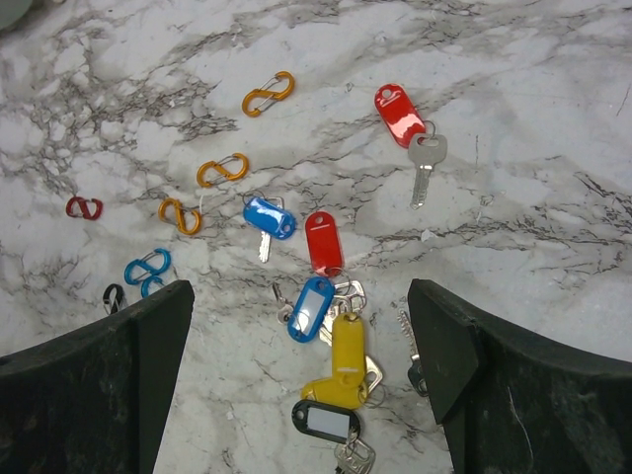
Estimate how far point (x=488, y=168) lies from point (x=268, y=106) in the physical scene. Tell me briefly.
I'd say 18.4 centimetres.

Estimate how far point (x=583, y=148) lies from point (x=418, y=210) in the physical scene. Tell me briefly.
I'd say 10.2 centimetres.

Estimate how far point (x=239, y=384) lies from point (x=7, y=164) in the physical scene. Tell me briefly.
I'd say 42.8 centimetres.

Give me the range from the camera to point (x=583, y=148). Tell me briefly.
Around 22.8 centimetres.

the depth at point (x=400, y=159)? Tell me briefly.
27.3 centimetres or so.

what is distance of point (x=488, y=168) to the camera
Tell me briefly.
Close to 24.8 centimetres.

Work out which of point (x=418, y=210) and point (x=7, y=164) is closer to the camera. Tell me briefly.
Point (x=418, y=210) is closest.

